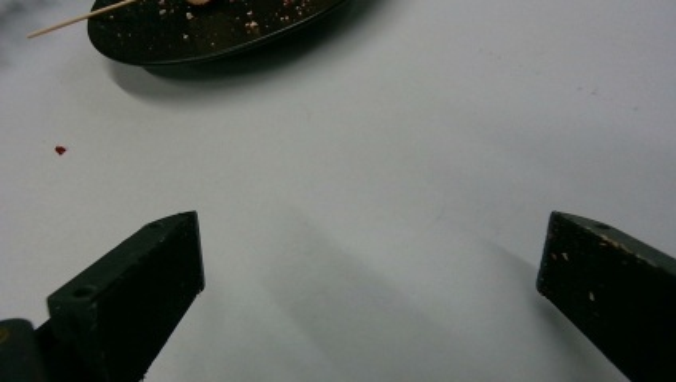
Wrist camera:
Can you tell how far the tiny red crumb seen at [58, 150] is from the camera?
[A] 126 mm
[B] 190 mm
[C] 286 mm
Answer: B
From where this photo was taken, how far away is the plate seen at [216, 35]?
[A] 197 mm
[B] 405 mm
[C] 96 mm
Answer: A
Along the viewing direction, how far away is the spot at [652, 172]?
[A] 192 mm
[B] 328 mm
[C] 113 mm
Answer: C
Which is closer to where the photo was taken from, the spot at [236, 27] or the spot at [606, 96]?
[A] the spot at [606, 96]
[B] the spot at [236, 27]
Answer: A
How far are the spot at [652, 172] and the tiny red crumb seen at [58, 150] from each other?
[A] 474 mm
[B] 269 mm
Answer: B
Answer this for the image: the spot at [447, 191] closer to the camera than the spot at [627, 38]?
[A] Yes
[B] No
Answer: A
